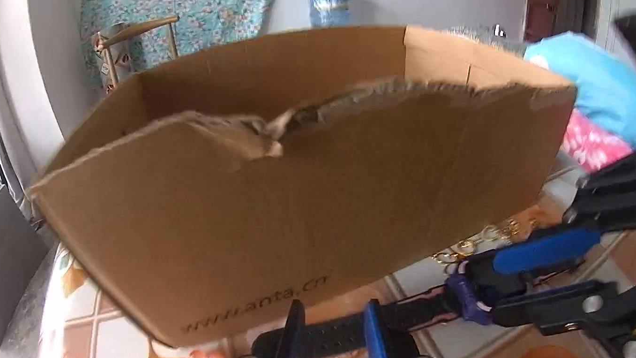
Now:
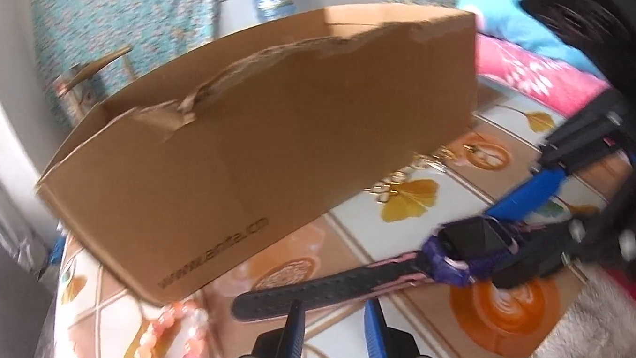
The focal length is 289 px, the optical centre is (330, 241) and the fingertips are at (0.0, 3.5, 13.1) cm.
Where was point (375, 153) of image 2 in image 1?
[451, 216]
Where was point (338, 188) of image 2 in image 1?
[407, 250]
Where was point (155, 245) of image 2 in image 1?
[185, 286]
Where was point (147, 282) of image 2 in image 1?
[166, 324]
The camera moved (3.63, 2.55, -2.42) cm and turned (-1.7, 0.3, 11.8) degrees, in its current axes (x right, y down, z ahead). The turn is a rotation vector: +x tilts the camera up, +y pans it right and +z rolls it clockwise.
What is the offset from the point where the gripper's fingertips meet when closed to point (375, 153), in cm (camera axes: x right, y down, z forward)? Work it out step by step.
In image 1: (451, 216)
Lens distortion: too large to triangulate
Estimated depth ~ 17.8 cm
Right of the camera ~ 2.9 cm
Down from the camera ~ -5.6 cm
From the fingertips = (right, down, depth) - fingertips = (2.9, -5.6, 17.8) - (0.0, 3.5, 13.1) = (2.9, -9.1, 4.7) cm
If I closed now, would that point be between the fingertips? no
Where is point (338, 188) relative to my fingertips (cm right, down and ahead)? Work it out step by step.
In image 1: (407, 250)
Lens distortion: small
Corrected for the turn = (407, 250) rotated by (1.7, -0.3, -11.8) degrees = (405, 226)
Parallax in x = 405 - 338 = 67 px
Pixels from centre = 405 - 330 = 75 px
Depth = (focal length * move right - pixels from centre * move ahead) / parallax = (289 * 3.63 - 75 * (-2.42)) / 67 = (1049.07 - (-181.5)) / 67 = 1230.57 / 67 = 18.4 cm
Right of the camera = (x - centre x) * depth / focal length = (338 - 330) * 18.4 / 289 = 0.5 cm
Down from the camera = (y - centre y) * depth / focal length = (188 - 241) * 18.4 / 289 = -3.4 cm
From the fingertips = (right, down, depth) - fingertips = (0.5, -3.4, 18.4) - (0.0, 3.5, 13.1) = (0.5, -6.9, 5.3) cm
If I closed now, would that point be between the fingertips? no
